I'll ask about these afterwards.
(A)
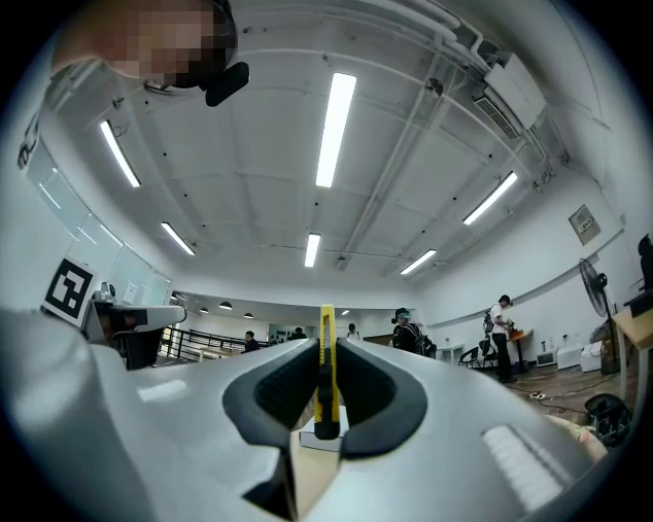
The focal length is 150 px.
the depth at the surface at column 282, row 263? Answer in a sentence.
Measured from the camera, the surface at column 282, row 263 is 4.80 meters away.
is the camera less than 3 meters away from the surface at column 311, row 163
Yes
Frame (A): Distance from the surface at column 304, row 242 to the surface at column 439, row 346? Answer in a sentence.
In the real scene, the surface at column 439, row 346 and the surface at column 304, row 242 are separated by 5.34 meters, point to point.
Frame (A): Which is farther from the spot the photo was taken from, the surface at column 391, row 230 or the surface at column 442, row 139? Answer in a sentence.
For the surface at column 391, row 230 versus the surface at column 442, row 139, the deeper object is the surface at column 391, row 230.
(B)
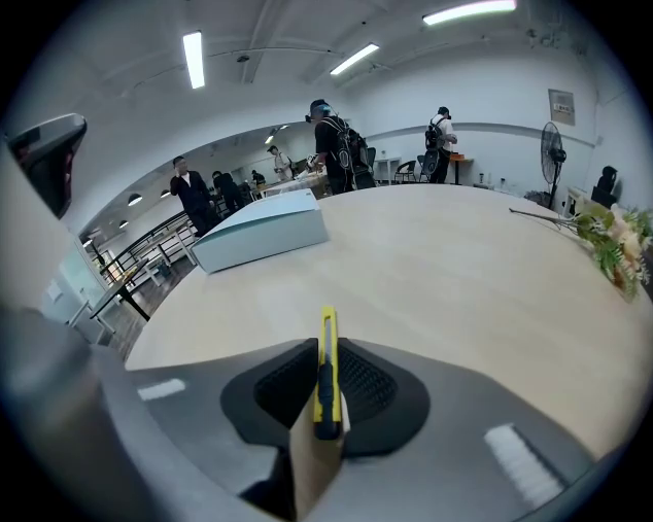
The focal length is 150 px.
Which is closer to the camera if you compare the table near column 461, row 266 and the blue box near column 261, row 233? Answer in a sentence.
Of the table near column 461, row 266 and the blue box near column 261, row 233, the camera is closer to the table.
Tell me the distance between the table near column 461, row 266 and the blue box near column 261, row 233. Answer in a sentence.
Measured point to point, the table near column 461, row 266 and the blue box near column 261, row 233 are 0.28 meters apart.
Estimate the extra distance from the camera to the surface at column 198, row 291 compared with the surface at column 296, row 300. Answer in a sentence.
The extra depth of the surface at column 198, row 291 over the surface at column 296, row 300 is 0.06 meters.
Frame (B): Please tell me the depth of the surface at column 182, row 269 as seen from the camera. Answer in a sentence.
The range from the camera to the surface at column 182, row 269 is 2.29 meters.
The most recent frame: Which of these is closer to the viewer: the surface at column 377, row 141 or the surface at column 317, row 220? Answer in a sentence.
Of the surface at column 377, row 141 and the surface at column 317, row 220, the lower depth value goes to the surface at column 317, row 220.
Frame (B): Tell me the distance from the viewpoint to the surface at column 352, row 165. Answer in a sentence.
In camera coordinates, the surface at column 352, row 165 has a depth of 1.34 meters.
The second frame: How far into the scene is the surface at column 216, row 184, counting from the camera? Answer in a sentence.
Relative to the camera, the surface at column 216, row 184 sits at a depth of 2.70 meters.
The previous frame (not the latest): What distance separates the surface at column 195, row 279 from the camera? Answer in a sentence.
The camera is separated from the surface at column 195, row 279 by 3.97 meters.
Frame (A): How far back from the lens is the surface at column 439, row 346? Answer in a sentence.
The distance between the lens and the surface at column 439, row 346 is 3.96 meters.
